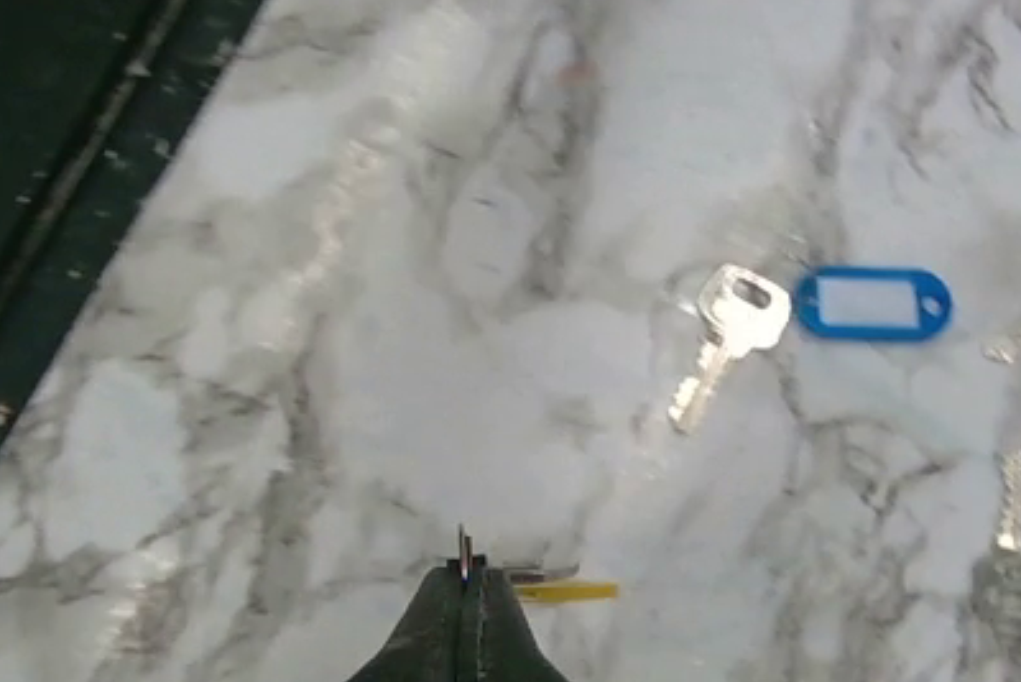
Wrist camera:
### I'd like to know the width of the blue-tagged key @ column 841, row 302. Measure in m. Tell me briefly.
Somewhere near 0.022 m.

### Okay, and how long is the blue-tagged key @ column 841, row 302? Measure in m. Tell me briefly.
Maybe 0.049 m.

### Work out how far the blue-tagged key @ column 841, row 302 is from the camera's viewpoint. Measure in m. Tell me briefly.
0.298 m from the camera.

